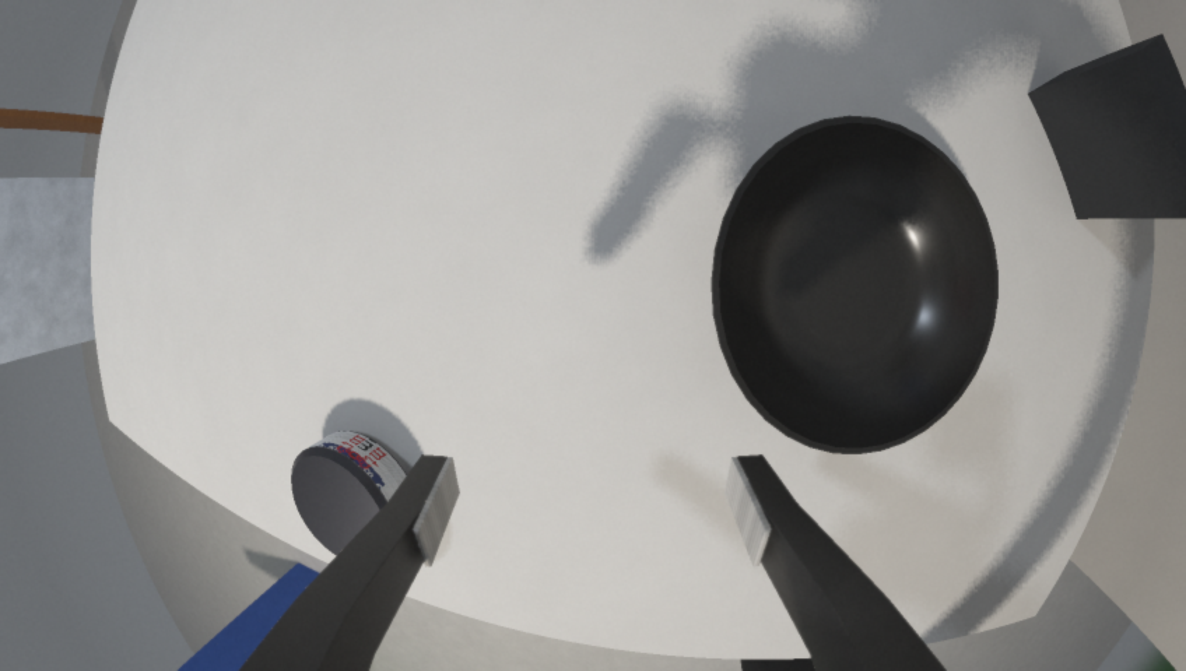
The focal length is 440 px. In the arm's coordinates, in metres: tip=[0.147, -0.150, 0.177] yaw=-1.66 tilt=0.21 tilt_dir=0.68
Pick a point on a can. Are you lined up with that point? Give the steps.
Can: pixel (343, 485)
Where the gripper would land: (619, 390)
Gap right in the image ≈ -0.151 m
Gap up in the image ≈ -0.056 m
Image right, in the arm's axes = (cos(yaw), sin(yaw)) = (cos(-1.66), sin(-1.66)) = (-0.089, -0.996)
Image up, in the arm's axes = (-sin(yaw), cos(yaw)) = (0.996, -0.089)
Move = gap right * image right + gap up * image up = -0.151 * (-0.089, -0.996) + (-0.056) * (0.996, -0.089) = (-0.042, 0.155) m
Goal = tip + move = (0.147, -0.150) + (-0.042, 0.155) = (0.105, 0.005) m
Distance to move = sqrt((-0.042)^2 + 0.155^2) = 0.161 m
Lined up (within 0.02 m)? 0.161 >= 0.02, so no
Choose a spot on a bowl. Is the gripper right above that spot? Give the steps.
Bowl: pixel (853, 285)
Where the gripper would land: (619, 390)
Gap right in the image ≈ 0.112 m
Gap up in the image ≈ 0.054 m
Image right, in the arm's axes = (cos(yaw), sin(yaw)) = (cos(-1.66), sin(-1.66)) = (-0.089, -0.996)
Image up, in the arm's axes = (-sin(yaw), cos(yaw)) = (0.996, -0.089)
Move = gap right * image right + gap up * image up = 0.112 * (-0.089, -0.996) + 0.054 * (0.996, -0.089) = (0.044, -0.116) m
Goal = tip + move = (0.147, -0.150) + (0.044, -0.116) = (0.191, -0.266) m
Distance to move = sqrt(0.044^2 + (-0.116)^2) = 0.124 m
Lined up (within 0.02 m)? 0.124 >= 0.02, so no
